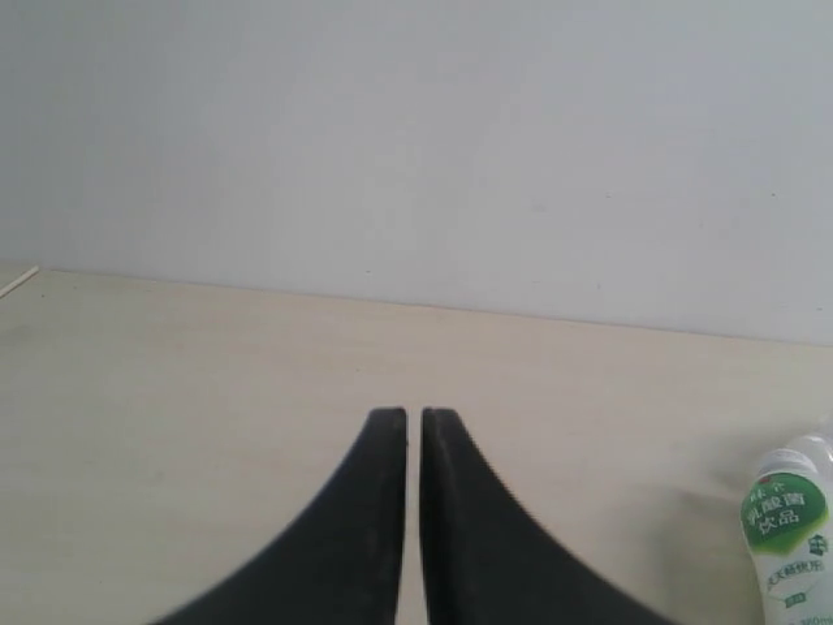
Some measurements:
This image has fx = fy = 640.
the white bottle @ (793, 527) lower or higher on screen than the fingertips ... lower
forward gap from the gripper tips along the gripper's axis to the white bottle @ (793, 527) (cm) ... 19
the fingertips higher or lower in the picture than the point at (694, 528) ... higher
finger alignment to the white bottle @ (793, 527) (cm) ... right by 21, then down by 18
